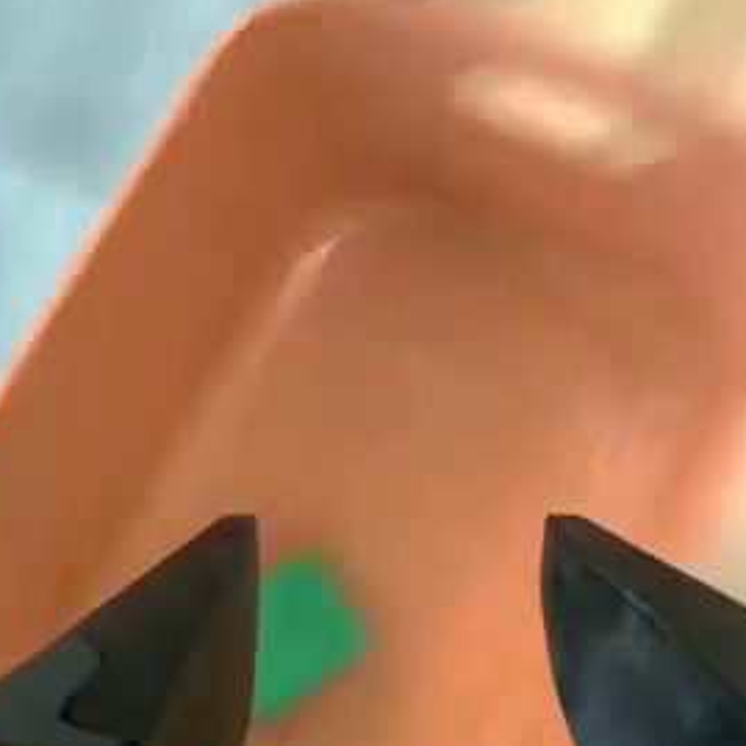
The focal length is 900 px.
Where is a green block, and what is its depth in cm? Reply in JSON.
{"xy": [311, 628], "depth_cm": 23.0}
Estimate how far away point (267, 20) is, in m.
0.20
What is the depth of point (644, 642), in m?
0.08
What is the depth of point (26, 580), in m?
0.23
